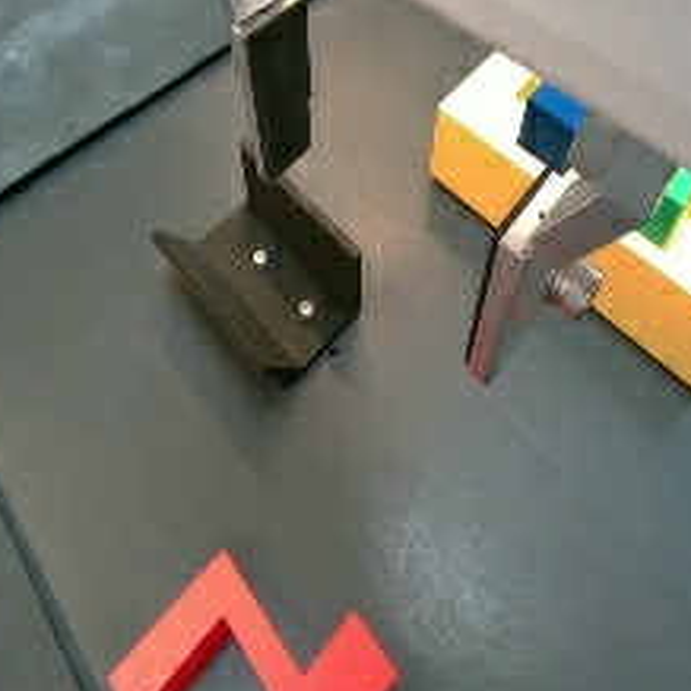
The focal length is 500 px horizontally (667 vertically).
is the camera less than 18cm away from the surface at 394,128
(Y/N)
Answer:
N
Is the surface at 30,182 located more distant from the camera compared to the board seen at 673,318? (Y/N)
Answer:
Y
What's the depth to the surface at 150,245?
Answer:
around 38.5cm
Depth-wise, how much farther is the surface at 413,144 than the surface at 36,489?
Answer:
around 13.1cm
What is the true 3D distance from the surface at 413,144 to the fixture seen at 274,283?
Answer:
around 16.7cm
